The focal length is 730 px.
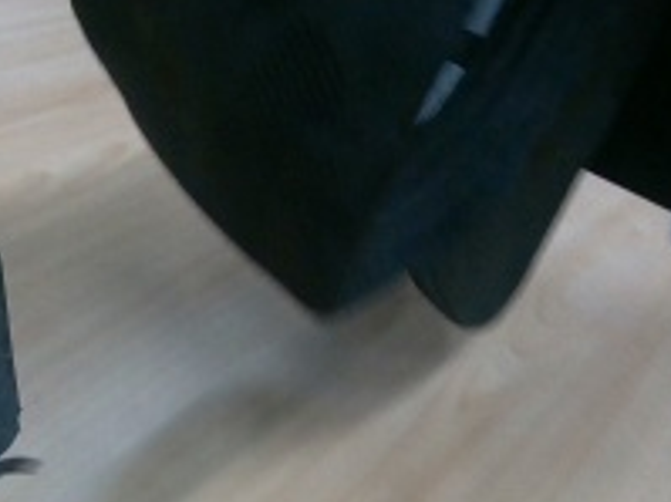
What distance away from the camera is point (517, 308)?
0.345 meters

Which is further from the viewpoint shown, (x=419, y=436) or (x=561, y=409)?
(x=561, y=409)

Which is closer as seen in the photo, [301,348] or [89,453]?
[89,453]

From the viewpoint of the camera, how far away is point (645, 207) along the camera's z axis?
457mm

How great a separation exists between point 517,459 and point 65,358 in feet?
0.556

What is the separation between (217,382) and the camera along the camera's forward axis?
26.9 centimetres

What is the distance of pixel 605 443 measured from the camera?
287mm

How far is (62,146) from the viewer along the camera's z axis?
0.376 metres

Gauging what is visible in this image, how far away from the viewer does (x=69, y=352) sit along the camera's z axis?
26.5 centimetres

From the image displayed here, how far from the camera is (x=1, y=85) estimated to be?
1.358ft

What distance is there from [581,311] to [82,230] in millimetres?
236

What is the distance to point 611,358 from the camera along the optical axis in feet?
1.083

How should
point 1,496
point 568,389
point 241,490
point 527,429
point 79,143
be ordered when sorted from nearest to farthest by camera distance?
point 1,496 < point 241,490 < point 527,429 < point 568,389 < point 79,143

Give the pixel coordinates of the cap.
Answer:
(325, 58)

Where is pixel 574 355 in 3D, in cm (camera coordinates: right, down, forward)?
(10.4, 4.6, 32.6)

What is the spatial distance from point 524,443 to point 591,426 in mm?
34

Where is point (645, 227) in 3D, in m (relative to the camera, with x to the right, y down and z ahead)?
(0.180, -0.014, 0.436)

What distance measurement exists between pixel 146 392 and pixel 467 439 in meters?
0.119
